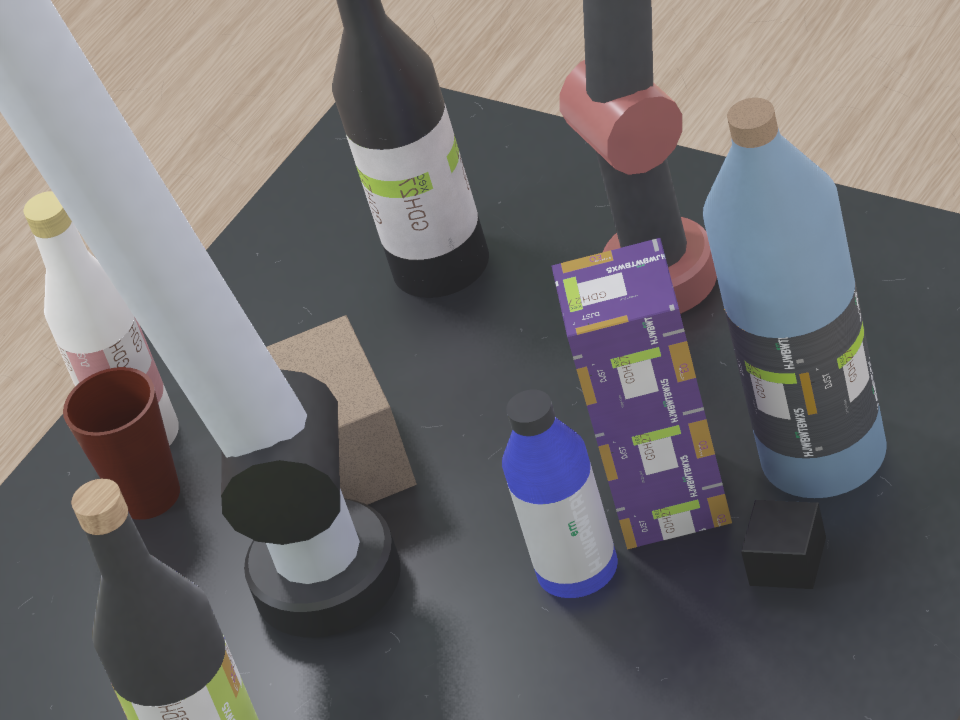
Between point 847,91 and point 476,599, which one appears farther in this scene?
point 847,91

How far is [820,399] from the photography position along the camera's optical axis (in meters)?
2.17

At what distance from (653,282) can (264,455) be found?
278 millimetres

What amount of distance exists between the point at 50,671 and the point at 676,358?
1.653 feet

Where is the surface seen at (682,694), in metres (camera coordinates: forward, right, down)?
(2.138, 0.133, 0.219)

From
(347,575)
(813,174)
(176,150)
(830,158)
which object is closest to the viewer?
(813,174)

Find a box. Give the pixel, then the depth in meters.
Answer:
(359, 409), 2.279 meters

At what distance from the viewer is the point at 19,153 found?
3.77m

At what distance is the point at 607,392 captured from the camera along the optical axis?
2138mm

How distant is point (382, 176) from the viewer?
93.98 inches

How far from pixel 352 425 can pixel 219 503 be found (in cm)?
14.4

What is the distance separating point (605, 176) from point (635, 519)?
265 mm

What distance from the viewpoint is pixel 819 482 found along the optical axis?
2224mm

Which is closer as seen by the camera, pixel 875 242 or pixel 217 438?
pixel 217 438

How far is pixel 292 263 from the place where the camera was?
2532 millimetres

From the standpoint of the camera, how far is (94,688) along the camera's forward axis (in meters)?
2.26

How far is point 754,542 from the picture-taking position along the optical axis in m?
2.17

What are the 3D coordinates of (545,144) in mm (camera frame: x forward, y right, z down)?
(2567, 51, -169)
